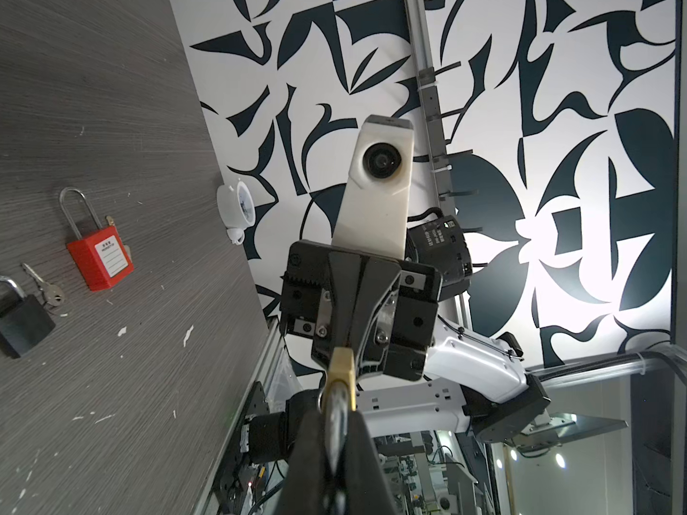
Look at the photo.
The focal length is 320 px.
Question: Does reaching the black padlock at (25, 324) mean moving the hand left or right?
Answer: Left.

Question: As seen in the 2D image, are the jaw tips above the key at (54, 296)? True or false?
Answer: False.

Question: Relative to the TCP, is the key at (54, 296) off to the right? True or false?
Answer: False.

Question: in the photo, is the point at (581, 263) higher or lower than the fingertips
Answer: Higher.

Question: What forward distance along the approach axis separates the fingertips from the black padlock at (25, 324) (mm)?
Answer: 117 millimetres.

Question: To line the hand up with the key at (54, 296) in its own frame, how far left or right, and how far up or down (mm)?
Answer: 217 millimetres to the left, then 60 millimetres down.

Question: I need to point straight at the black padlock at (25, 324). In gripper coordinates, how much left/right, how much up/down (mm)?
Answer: 208 millimetres to the left, then 57 millimetres down.

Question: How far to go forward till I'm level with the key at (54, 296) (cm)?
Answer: 15.4 centimetres.

